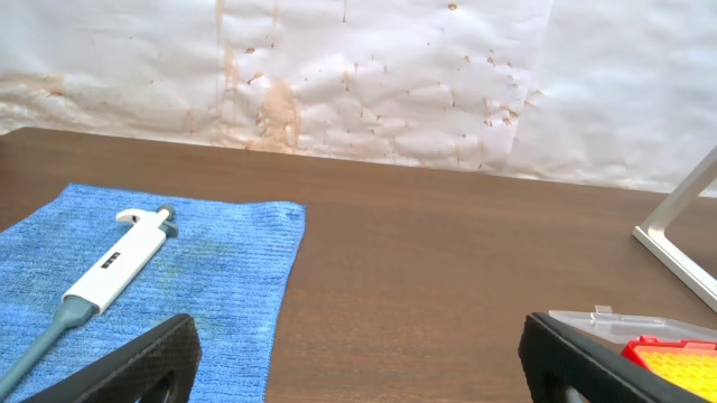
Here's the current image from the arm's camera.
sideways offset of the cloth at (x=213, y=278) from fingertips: left: 14 cm
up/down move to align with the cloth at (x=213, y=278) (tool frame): down: 14 cm
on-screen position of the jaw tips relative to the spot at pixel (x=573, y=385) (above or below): above
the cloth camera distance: 34 cm
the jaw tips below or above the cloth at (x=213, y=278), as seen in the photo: below
